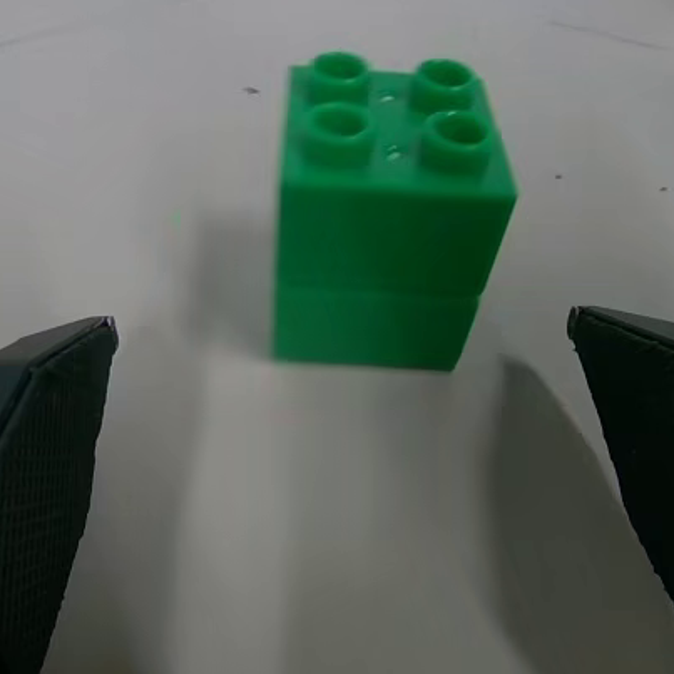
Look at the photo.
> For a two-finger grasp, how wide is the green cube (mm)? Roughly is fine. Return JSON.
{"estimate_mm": 32}
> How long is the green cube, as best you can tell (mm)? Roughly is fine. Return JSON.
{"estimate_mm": 50}
